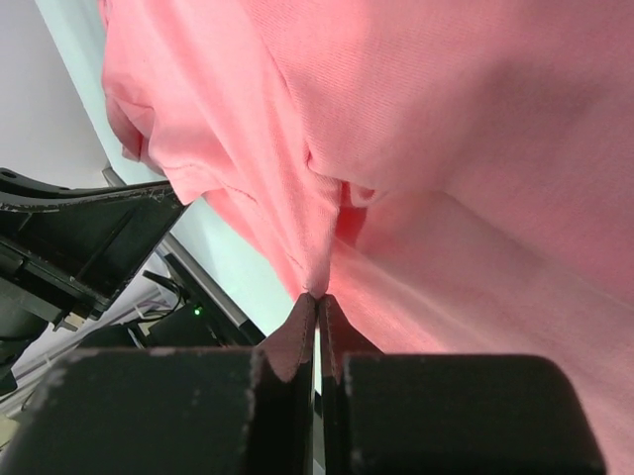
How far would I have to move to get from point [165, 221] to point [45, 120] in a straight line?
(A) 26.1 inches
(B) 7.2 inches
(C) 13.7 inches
C

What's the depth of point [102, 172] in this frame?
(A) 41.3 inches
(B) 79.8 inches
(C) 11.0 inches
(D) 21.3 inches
D

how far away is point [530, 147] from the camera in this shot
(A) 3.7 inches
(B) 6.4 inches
A

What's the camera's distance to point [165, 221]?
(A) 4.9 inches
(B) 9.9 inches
B

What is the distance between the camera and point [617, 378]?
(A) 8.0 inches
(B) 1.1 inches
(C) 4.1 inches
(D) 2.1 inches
C

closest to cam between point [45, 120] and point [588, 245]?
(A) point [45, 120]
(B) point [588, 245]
B

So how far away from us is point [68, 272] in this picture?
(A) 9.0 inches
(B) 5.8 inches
A

